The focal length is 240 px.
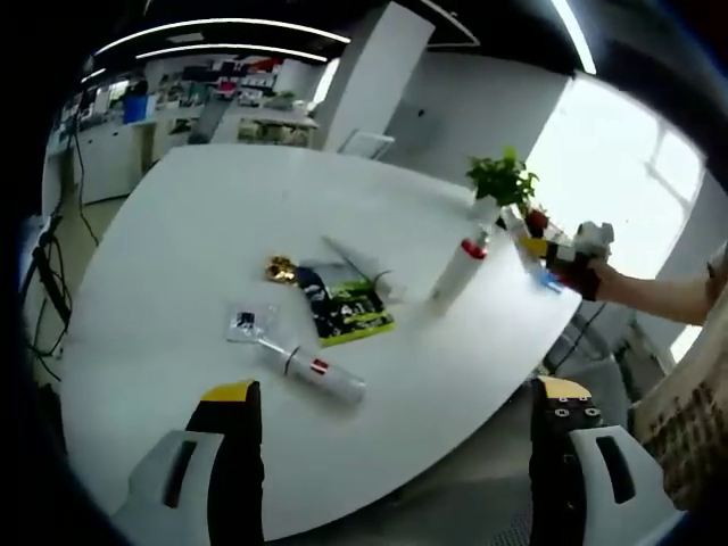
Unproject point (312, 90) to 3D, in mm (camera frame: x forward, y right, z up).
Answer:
(4271, -1852, 4591)

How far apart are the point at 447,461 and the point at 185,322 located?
34.0cm

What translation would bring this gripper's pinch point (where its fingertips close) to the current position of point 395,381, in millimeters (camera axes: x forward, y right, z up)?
(146, 11, -71)

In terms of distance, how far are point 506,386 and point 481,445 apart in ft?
0.401

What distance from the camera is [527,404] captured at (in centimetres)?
29.8

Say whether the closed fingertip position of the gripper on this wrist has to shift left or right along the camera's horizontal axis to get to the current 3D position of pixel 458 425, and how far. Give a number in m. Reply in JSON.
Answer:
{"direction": "right", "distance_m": 0.088}

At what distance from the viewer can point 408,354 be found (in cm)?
31.1

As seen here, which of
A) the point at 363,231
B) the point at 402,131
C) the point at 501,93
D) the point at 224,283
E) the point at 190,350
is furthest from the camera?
the point at 402,131

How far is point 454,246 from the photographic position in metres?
0.653

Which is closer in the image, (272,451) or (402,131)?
(272,451)

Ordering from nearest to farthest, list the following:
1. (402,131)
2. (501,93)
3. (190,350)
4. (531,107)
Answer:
(190,350)
(531,107)
(501,93)
(402,131)

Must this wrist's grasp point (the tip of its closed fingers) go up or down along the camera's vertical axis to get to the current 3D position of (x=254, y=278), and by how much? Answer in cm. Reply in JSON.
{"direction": "up", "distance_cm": 5.3}

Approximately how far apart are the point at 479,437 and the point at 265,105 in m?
4.761

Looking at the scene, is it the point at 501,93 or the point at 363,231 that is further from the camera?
the point at 501,93

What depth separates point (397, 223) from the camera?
2.047 feet

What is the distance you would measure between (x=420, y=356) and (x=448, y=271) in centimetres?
13.9

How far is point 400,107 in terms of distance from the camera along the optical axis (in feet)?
9.522

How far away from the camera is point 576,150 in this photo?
5.022 ft

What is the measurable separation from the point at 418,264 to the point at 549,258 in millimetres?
264

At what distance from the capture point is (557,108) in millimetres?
1506

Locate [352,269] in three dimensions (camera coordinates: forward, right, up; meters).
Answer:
(0.401, -0.061, 0.018)

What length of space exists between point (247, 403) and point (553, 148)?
2.700 meters

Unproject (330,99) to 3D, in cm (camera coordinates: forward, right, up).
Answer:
(215.1, -67.3, 208.6)

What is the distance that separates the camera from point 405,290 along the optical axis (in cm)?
40.8

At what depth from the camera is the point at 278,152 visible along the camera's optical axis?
2.591ft

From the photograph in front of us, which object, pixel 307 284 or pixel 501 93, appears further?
pixel 501 93

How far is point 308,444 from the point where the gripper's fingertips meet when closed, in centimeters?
13.7
